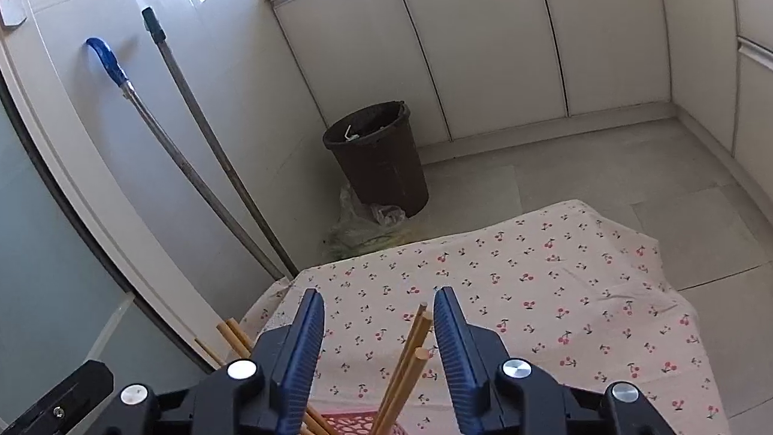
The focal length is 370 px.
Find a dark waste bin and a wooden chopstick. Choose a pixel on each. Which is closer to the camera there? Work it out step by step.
Dark waste bin: at (380, 163), depth: about 98.0 cm
Wooden chopstick: at (420, 355), depth: about 19.5 cm
Comparison: 19.5 < 98.0
Answer: wooden chopstick
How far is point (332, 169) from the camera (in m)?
1.23
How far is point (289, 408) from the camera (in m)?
0.07
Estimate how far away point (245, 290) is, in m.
0.75
